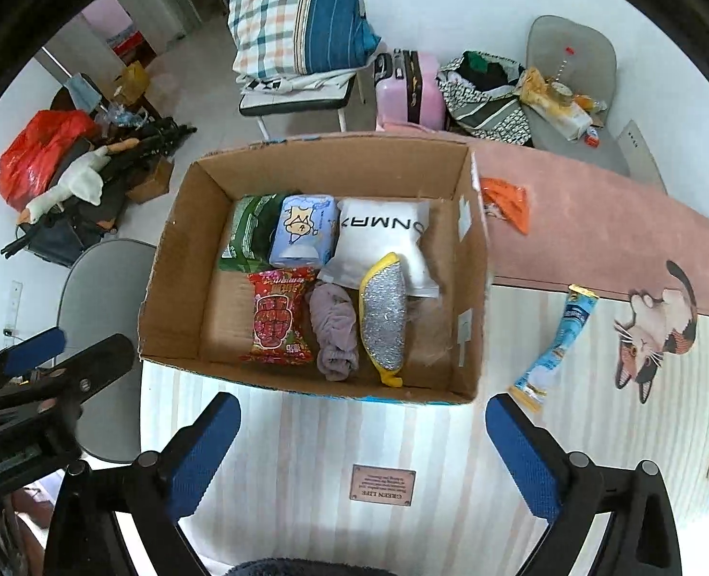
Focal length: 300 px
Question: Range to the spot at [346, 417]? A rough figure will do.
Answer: approx. 31cm

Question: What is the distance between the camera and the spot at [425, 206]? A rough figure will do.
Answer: approx. 31cm

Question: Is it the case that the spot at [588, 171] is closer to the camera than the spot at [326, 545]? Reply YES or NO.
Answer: NO

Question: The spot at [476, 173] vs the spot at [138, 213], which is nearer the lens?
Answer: the spot at [476, 173]

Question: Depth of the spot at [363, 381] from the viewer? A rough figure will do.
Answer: approx. 31cm

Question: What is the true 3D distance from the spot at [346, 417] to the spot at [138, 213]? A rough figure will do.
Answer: approx. 183cm

